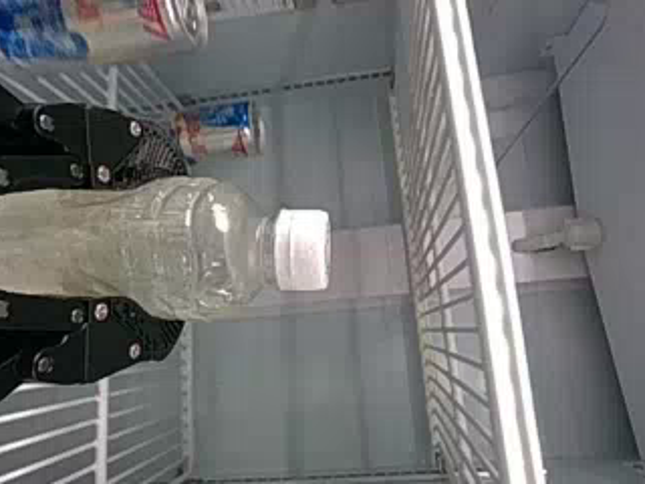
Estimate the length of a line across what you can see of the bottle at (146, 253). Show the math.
Real size: about 4.3 cm
Edges: (146, 184), (146, 309)
Size in pixels = 309 - 184 = 125 px
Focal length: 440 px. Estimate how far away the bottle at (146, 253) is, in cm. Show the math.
Distance = focal length * real size / size in pixels = 440 * 4.3 / 125 = 15.1 cm
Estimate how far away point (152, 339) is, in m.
0.162
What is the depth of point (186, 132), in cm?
39.9
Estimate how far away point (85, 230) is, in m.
0.140
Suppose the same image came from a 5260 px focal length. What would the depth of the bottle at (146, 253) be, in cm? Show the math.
Distance = focal length * real size / size in pixels = 5260 * 4.3 / 125 = 180.9 cm
